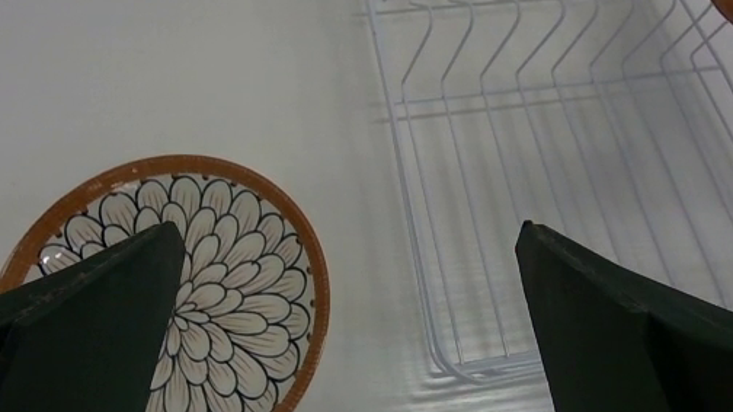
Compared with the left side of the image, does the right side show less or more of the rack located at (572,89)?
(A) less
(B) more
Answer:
B
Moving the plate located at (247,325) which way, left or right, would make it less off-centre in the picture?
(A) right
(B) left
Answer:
A
